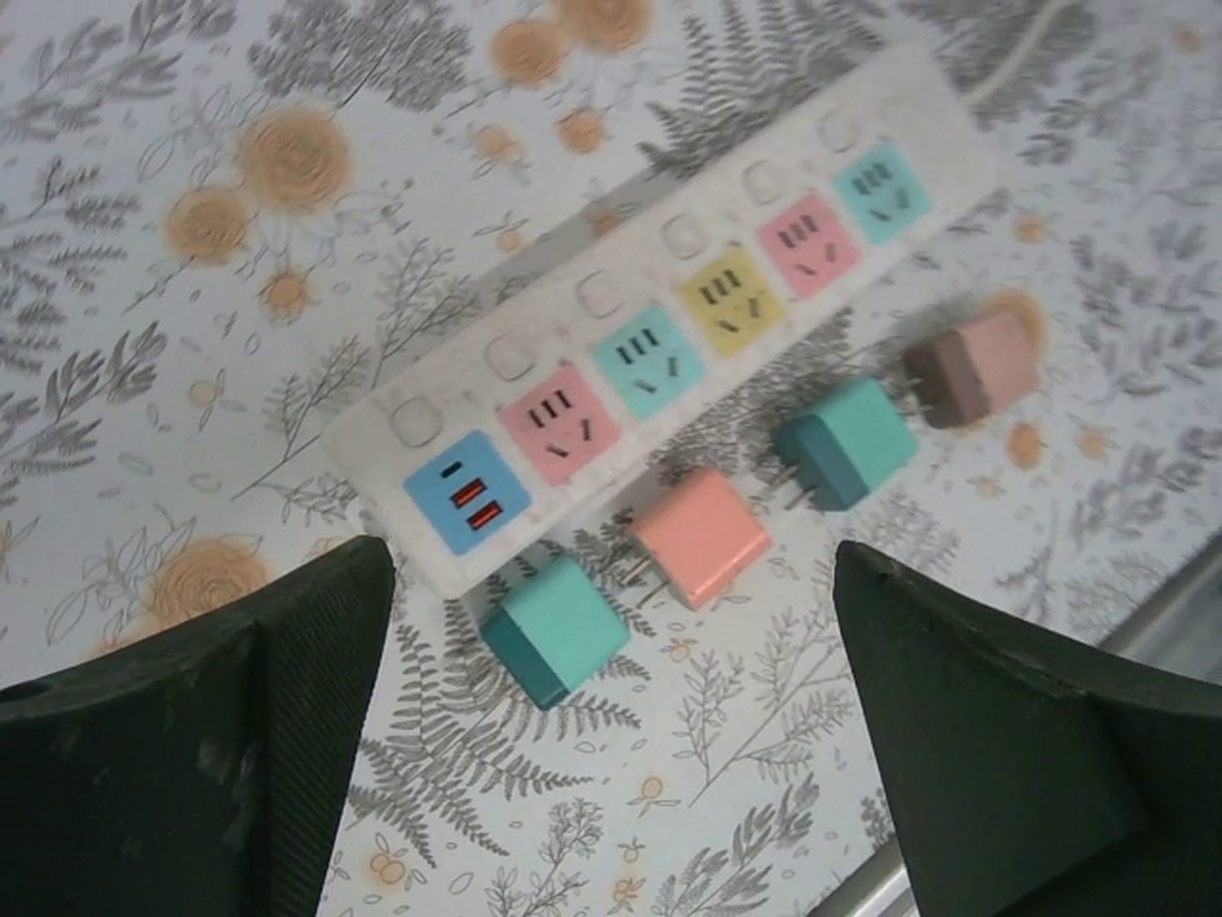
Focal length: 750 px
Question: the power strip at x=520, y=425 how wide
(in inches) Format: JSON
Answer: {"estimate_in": 3}

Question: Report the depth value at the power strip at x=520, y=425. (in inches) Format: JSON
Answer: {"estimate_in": 11}

